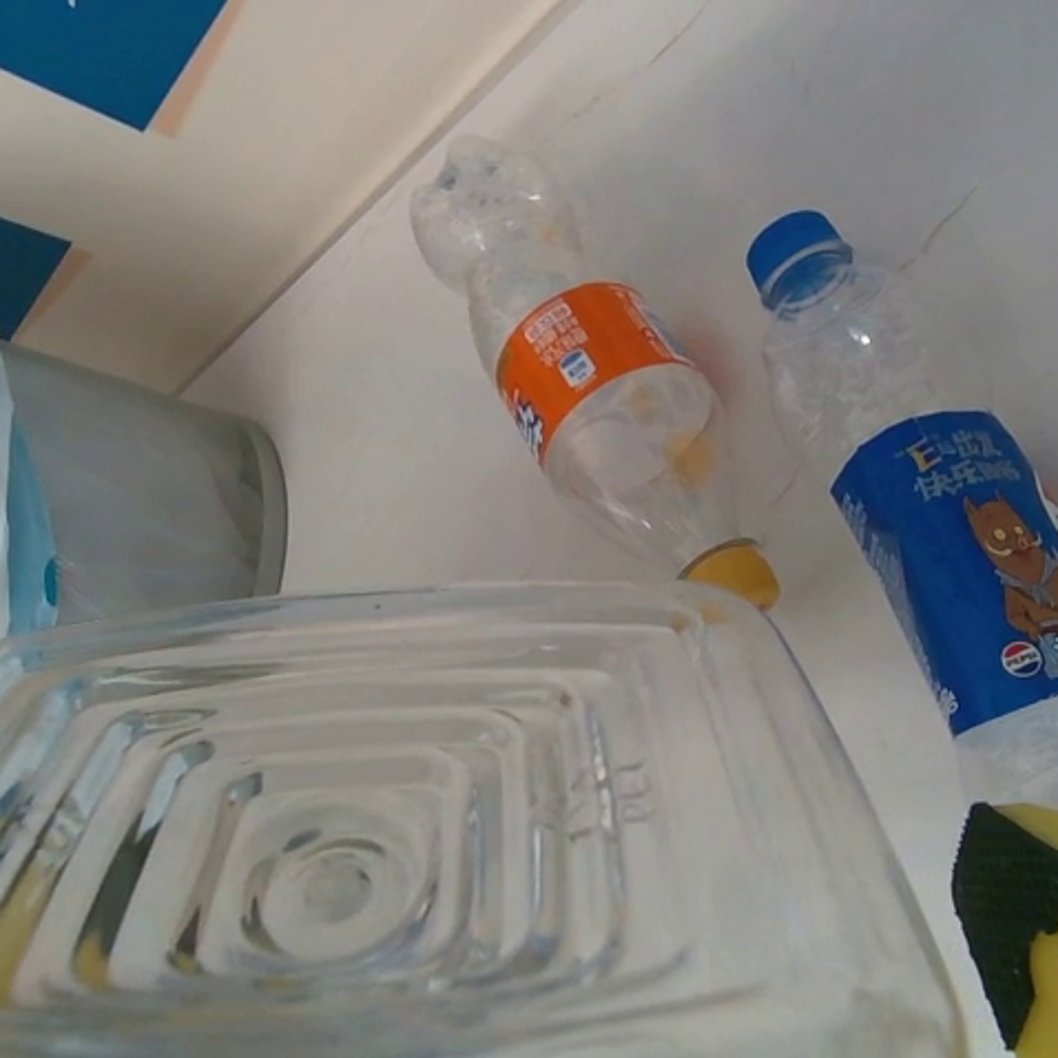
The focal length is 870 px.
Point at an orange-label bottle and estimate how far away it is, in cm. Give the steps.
Position in the image: (596, 333)
Edge pixels: (508, 405), (645, 312)
Span in pixels = √((645 - 508)² + (405 - 312)²) = 166 px
True span ≈ 6.2 cm
Depth = focal length · true span / span in pixels = 870 · 6.2 / 166 = 32.5 cm
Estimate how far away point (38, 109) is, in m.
0.498
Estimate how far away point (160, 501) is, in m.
0.522
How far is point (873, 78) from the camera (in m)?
0.315
